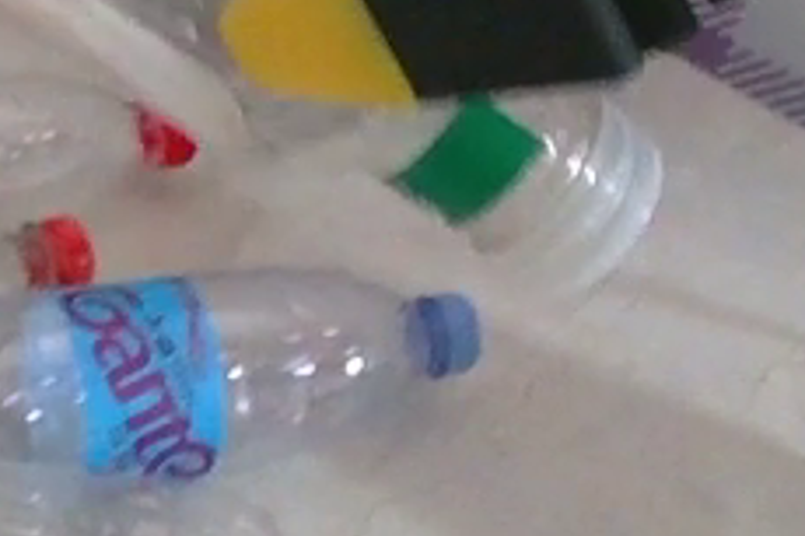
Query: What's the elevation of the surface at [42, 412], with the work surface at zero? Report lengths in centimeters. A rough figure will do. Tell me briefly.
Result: The surface at [42, 412] is 5 centimetres above the work surface.
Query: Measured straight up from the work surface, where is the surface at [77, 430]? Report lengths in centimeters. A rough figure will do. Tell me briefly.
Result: The surface at [77, 430] is 5 centimetres above the work surface.
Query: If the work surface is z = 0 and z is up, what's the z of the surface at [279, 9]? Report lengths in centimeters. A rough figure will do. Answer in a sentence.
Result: Relative to the work surface, the height of the surface at [279, 9] is 27 centimetres.
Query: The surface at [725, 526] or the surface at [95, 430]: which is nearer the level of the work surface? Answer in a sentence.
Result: Of the surface at [725, 526] and the surface at [95, 430], the surface at [725, 526] is lower.
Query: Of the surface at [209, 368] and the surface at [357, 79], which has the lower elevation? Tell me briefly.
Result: The one that's lower is the surface at [209, 368].
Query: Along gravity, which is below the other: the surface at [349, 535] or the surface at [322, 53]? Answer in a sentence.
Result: Of the surface at [349, 535] and the surface at [322, 53], the surface at [349, 535] is lower.
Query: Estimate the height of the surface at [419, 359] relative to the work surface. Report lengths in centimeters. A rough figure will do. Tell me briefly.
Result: The surface at [419, 359] is 3 centimetres above the work surface.
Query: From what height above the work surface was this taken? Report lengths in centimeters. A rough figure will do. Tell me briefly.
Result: The lens's height over the work surface is 38 centimetres.
